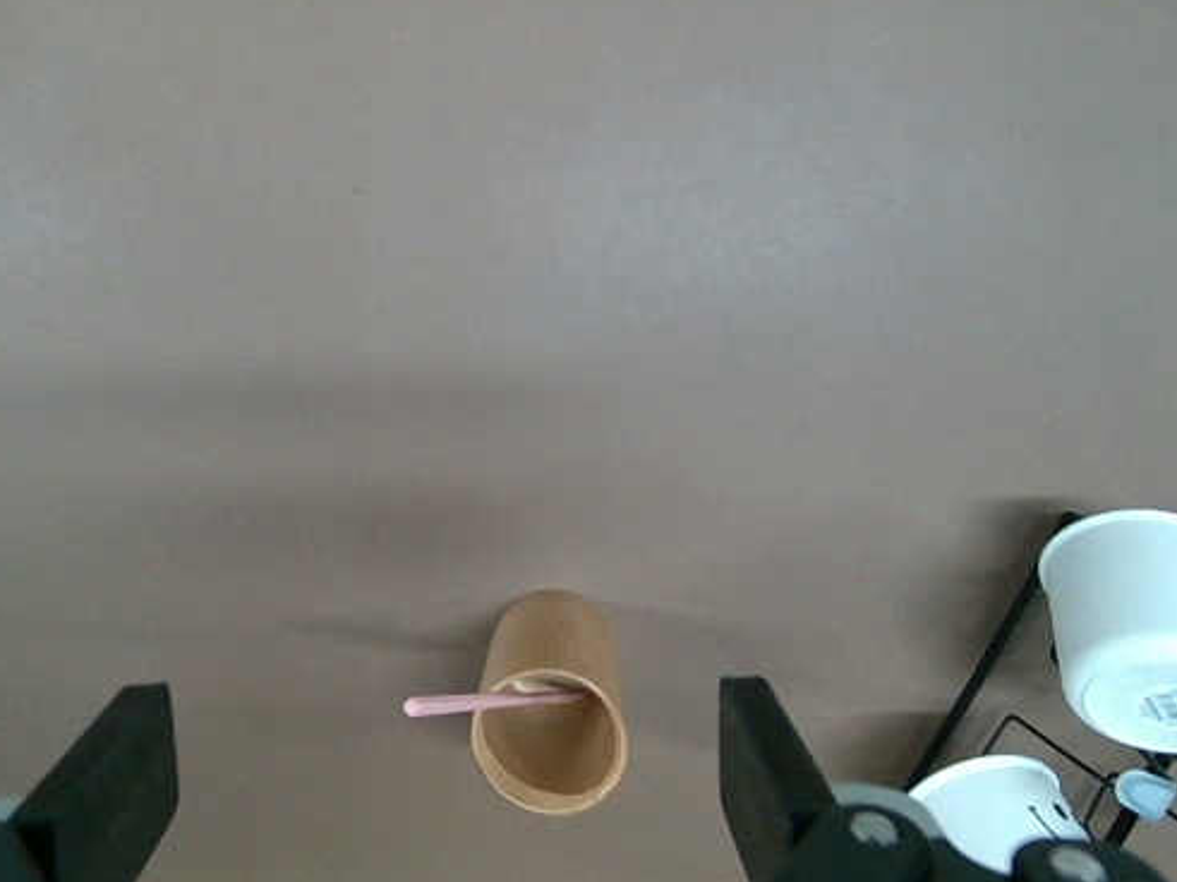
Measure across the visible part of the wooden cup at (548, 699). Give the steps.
True span ≈ 13.5 cm
Opposite edges: (548, 590), (548, 813)
Span in pixels = 813 − 590 = 223 px
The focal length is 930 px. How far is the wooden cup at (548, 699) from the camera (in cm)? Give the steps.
Distance = focal length × true span / span in pixels = 930 × 13.5 / 223 = 56.3 cm
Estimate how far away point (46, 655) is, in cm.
62.7
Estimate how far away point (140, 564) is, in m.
0.617
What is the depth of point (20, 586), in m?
0.624
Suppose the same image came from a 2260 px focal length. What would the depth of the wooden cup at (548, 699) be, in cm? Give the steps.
Distance = focal length × true span / span in pixels = 2260 × 13.5 / 223 = 136.8 cm
